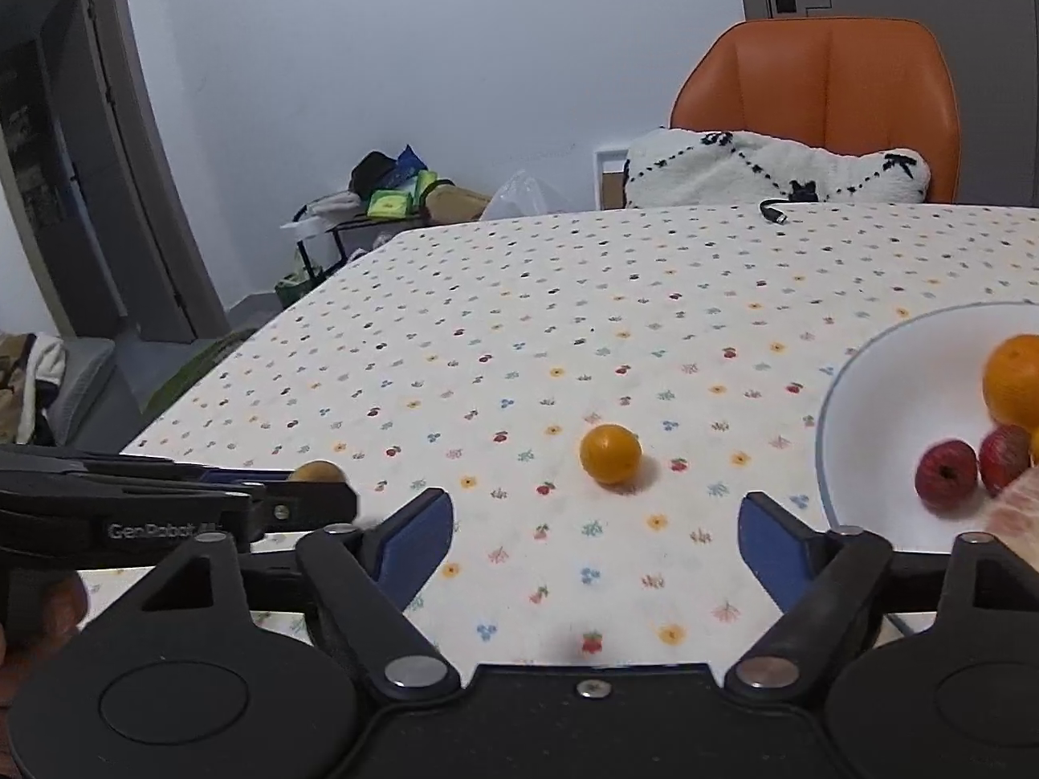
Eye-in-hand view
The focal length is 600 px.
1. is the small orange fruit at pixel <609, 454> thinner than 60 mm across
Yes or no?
yes
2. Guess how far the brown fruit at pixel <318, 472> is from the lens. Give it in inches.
around 8.5 in
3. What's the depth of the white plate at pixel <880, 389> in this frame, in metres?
around 0.216 m
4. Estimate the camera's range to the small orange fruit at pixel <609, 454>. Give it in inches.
around 9.3 in
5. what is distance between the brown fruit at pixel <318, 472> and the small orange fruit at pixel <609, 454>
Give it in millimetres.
around 116 mm
